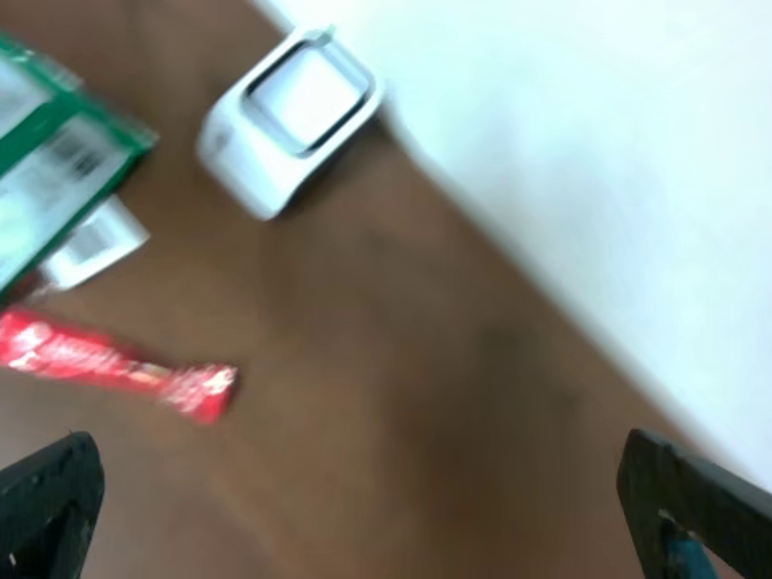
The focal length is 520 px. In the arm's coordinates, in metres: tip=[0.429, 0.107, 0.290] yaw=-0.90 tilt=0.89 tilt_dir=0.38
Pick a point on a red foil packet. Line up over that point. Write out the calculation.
Red foil packet: pixel (28, 344)
Going straight down, the gripper lands at: (204, 503)
Error right in the image ≈ -0.125 m
Error up in the image ≈ 0.093 m
Image right, in the arm's axes = (cos(yaw), sin(yaw)) = (cos(-0.90), sin(-0.90)) = (0.622, -0.783)
Image up, in the arm's axes = (-sin(yaw), cos(yaw)) = (0.783, 0.622)
Move = error right * image right + error up * image up = -0.125 * (0.622, -0.783) + 0.093 * (0.783, 0.622) = (-0.005, 0.156) m
New position = tip + move = (0.429, 0.107) + (-0.005, 0.156) = (0.424, 0.263) m
Distance to move = sqrt((-0.005)^2 + 0.156^2) = 0.156 m
Already lined up (within 0.02 m)? 0.156 >= 0.02, so no
